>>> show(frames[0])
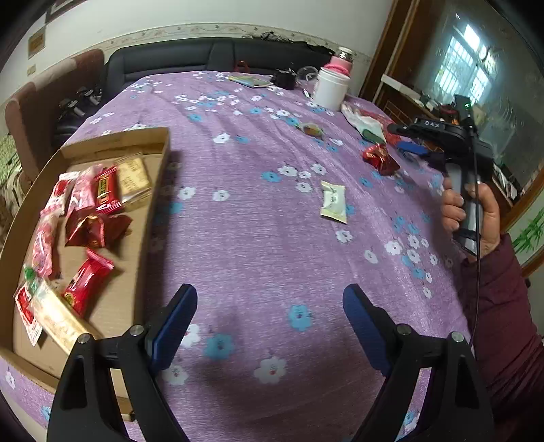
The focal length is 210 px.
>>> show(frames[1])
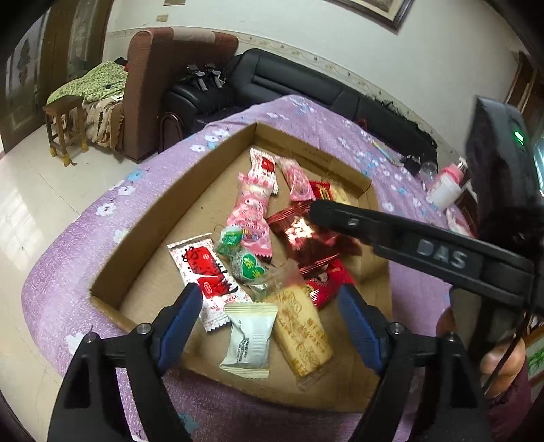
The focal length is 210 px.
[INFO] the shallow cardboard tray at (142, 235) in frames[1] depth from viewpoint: 5 inches
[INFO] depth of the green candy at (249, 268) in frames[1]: 6 inches
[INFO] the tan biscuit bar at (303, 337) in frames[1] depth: 5 inches
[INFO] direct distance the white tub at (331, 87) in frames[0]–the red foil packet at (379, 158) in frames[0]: 10 inches
